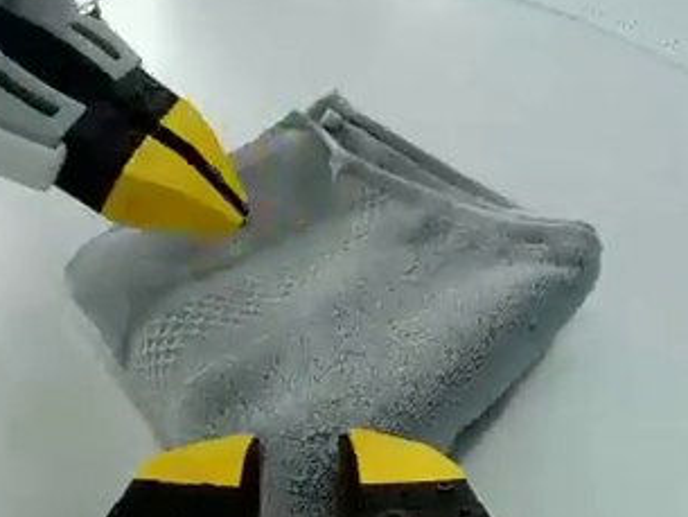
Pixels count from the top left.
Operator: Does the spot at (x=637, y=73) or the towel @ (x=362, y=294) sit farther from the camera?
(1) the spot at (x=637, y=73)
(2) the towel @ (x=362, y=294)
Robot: 1
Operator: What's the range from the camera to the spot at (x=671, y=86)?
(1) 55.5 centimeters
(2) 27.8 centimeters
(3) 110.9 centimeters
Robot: 2
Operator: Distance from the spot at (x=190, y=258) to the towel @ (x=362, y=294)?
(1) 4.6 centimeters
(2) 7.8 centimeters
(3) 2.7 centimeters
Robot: 2
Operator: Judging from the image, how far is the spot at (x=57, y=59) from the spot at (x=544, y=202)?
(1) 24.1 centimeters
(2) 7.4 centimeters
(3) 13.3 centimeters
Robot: 1
